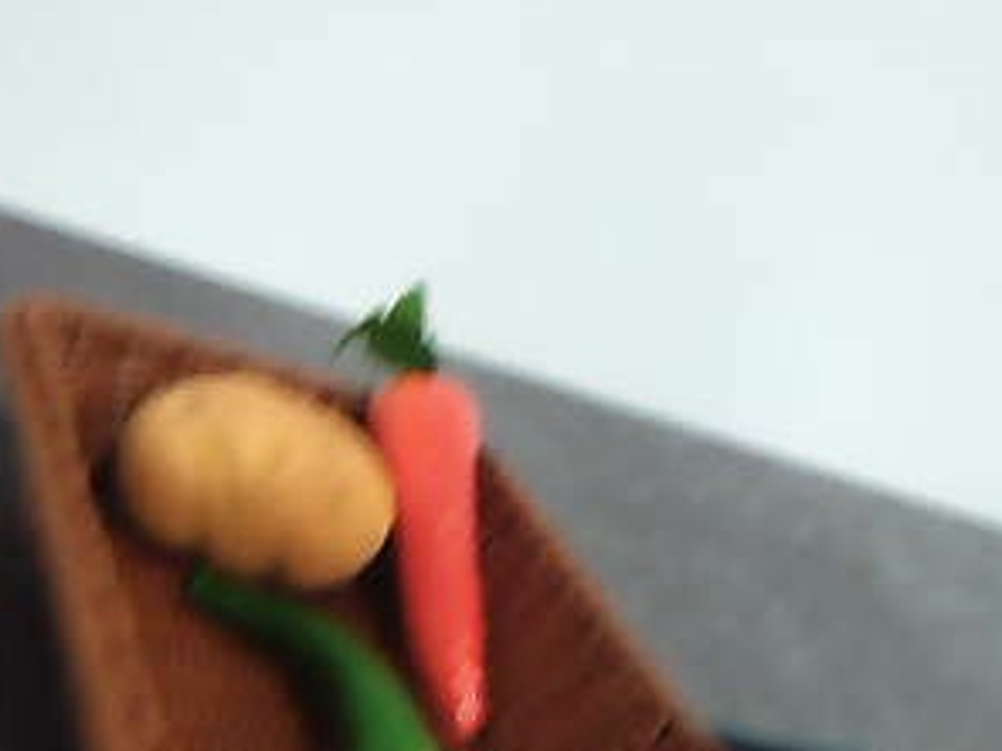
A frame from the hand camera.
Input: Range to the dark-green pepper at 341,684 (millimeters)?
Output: 444 mm.
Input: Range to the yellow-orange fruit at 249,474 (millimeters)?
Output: 480 mm.
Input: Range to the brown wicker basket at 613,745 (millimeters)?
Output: 458 mm.
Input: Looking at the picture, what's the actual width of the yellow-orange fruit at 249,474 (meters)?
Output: 0.07 m.
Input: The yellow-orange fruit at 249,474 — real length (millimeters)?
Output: 93 mm.
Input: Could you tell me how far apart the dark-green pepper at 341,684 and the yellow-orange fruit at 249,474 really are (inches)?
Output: 3 in.
